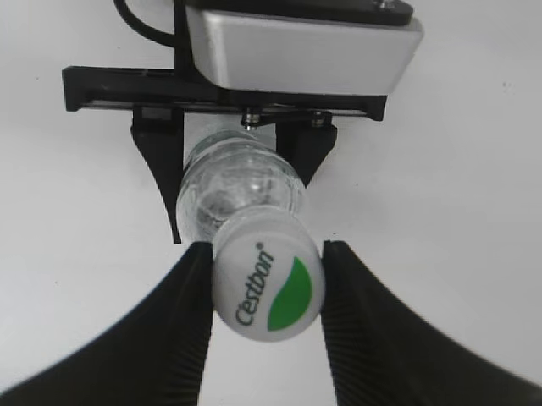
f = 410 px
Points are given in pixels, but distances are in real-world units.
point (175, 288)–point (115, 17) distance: 22.0 centimeters
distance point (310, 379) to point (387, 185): 16.0 centimeters
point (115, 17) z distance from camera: 25.5 centimeters
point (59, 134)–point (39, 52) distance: 5.0 centimeters
